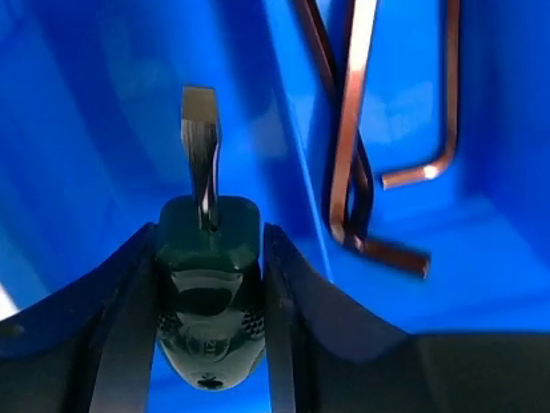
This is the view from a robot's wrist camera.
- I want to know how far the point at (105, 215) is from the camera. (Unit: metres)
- 0.209 metres.
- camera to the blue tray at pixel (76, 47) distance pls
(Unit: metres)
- 0.181 metres.
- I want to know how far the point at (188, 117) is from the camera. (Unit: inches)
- 4.0 inches.
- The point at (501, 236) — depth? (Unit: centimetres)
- 22.5 centimetres.
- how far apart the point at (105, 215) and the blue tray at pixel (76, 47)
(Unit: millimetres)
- 67 millimetres.
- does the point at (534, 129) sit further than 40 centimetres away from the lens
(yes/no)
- No.
